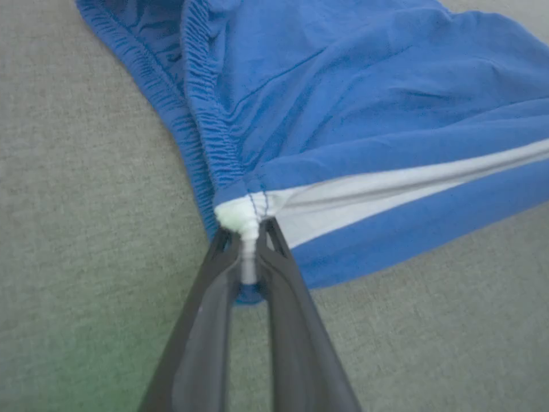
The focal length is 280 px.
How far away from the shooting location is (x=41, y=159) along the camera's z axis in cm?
10.6

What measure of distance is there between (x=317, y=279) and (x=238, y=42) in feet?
0.436

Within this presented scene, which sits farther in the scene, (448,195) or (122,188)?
(448,195)

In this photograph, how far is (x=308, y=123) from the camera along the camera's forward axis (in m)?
0.143

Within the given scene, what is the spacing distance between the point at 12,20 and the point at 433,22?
26.2 centimetres

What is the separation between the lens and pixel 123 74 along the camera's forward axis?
13.2 cm

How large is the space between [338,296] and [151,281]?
0.082m

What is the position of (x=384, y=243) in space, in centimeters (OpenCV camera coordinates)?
(5.0, 1.7, 13.7)

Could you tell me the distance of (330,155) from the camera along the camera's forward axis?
122 mm

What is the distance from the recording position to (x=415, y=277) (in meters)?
0.150

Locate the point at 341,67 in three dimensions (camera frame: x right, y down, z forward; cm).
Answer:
(3.8, -8.0, 16.4)

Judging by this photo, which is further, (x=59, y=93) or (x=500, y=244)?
(x=500, y=244)

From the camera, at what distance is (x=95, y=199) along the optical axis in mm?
109

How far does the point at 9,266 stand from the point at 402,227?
0.166 m

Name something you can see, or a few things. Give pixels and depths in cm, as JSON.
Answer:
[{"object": "gathered waistband", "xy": [245, 220], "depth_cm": 9.4}]

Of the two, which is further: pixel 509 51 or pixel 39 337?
pixel 509 51

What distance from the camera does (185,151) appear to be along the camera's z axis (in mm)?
125

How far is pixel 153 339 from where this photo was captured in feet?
0.335
